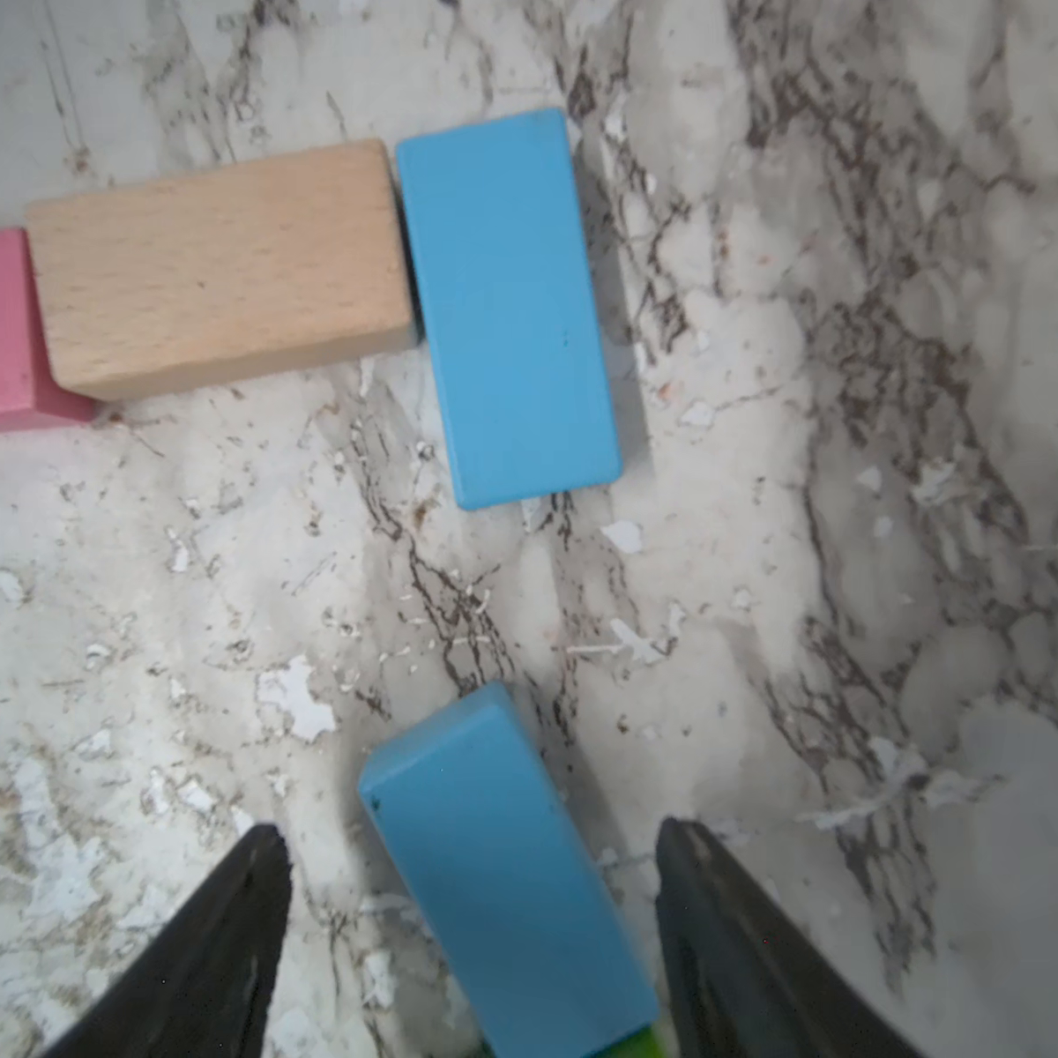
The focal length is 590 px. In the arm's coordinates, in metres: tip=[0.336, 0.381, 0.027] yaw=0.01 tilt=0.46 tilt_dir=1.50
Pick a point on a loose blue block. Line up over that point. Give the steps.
Loose blue block: pixel (498, 860)
Going straight down, the gripper lands at: (462, 847)
Error right in the image: about 0.006 m
Error up in the image: about -0.002 m
Image right, in the arm's axes = (cos(yaw), sin(yaw)) = (cos(0.01), sin(0.01)) = (1.000, 0.010)
Image up, in the arm's axes = (-sin(yaw), cos(yaw)) = (-0.010, 1.000)
Move = error right * image right + error up * image up = 0.006 * (1.000, 0.010) + (-0.002) * (-0.010, 1.000) = (0.006, -0.002) m
New position = tip + move = (0.336, 0.381) + (0.006, -0.002) = (0.342, 0.379) m
Length of the move = sqrt(0.006^2 + (-0.002)^2) = 0.006 m
Lined up before moving (within 0.02 m)? 0.006 < 0.02, so yes
